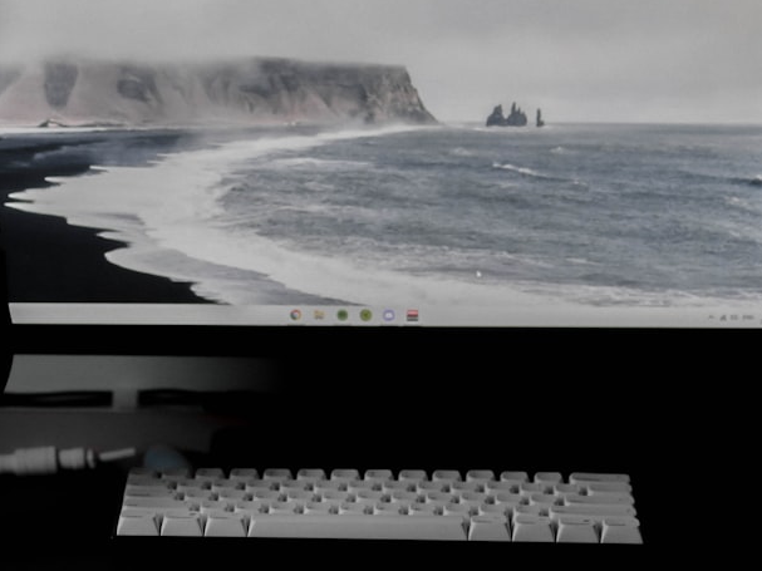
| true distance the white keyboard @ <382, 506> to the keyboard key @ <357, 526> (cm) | 2.7 |
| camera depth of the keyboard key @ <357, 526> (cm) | 97.6 |
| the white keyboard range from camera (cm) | 99.6 |
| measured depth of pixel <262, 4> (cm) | 115.5 |
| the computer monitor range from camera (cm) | 115.9 |
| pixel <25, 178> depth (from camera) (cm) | 117.9 |
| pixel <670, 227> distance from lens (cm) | 114.8 |
